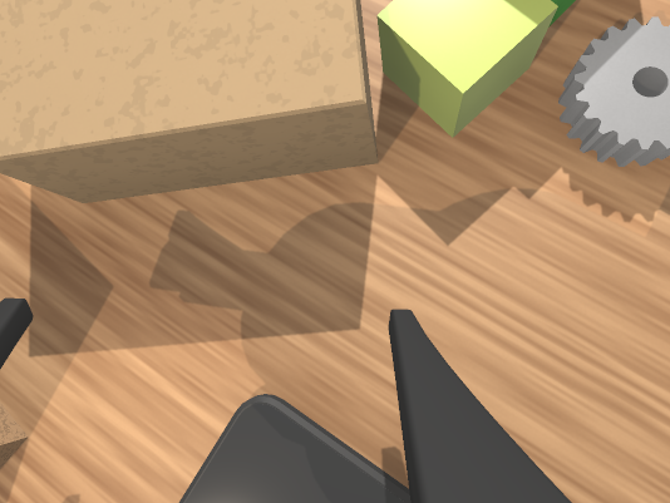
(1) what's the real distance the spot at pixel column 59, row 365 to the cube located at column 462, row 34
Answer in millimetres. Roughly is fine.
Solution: 167
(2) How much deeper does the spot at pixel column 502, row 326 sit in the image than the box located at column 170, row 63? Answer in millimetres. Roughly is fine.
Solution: 27
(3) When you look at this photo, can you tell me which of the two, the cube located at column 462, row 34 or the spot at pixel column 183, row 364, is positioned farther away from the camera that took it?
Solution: spot at pixel column 183, row 364
